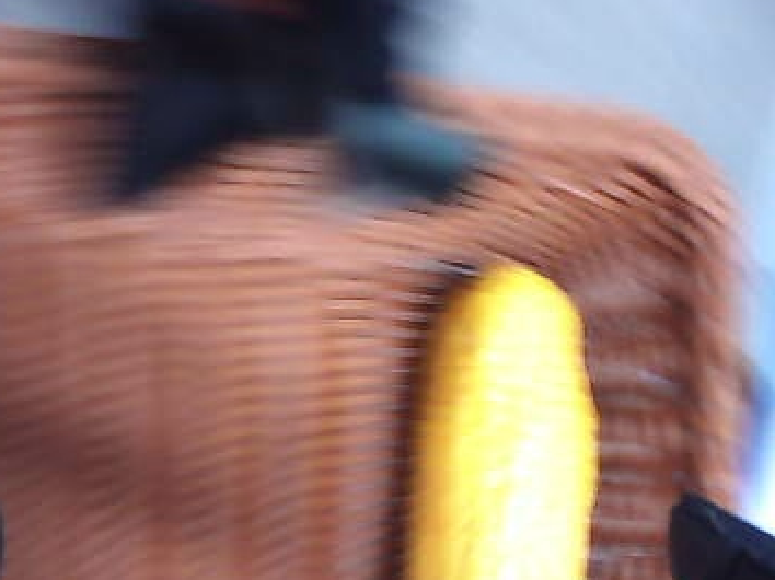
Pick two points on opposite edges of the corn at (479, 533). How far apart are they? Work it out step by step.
Actual size ≈ 5.1 cm
Edge pixels: (408, 530), (589, 540)
Apparent size = √((589 − 408)² + (540 − 530)²) = 181 px
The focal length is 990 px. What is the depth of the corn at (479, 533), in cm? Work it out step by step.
Depth = focal length × actual size ÷ apparent size = 990 × 5.1 ÷ 181 = 27.9 cm
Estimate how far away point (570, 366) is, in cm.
28.5
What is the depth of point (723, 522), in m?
0.119
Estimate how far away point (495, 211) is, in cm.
27.3
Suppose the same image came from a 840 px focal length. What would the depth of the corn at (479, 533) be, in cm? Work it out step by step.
Depth = focal length × actual size ÷ apparent size = 840 × 5.1 ÷ 181 = 23.7 cm
